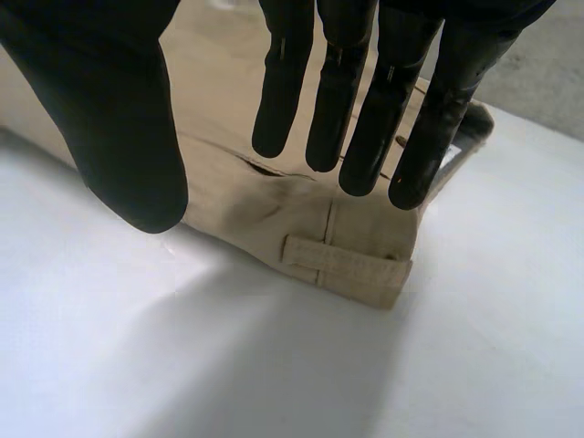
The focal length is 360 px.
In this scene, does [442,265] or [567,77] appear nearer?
[442,265]

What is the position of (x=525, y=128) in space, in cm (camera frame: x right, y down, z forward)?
(35.6, -13.2, 53.6)

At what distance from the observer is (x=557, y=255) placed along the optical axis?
251mm

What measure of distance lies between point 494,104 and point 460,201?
42.2 centimetres

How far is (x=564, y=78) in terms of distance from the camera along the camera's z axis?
0.54m

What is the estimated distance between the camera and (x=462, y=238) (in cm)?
24.3

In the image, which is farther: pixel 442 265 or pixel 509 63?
pixel 509 63

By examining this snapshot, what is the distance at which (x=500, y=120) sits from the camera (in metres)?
0.54

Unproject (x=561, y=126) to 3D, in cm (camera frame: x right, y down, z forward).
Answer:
(43.2, -14.2, 56.3)

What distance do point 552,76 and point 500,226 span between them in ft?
1.44

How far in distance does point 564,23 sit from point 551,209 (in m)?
0.39

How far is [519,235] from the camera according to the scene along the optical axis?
10.24 inches

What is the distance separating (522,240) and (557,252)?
0.083 feet

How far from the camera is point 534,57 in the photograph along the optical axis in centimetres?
55.0

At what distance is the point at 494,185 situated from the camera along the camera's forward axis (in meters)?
0.32

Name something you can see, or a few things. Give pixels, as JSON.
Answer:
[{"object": "shorts", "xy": [347, 245]}]

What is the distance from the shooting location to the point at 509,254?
0.787ft
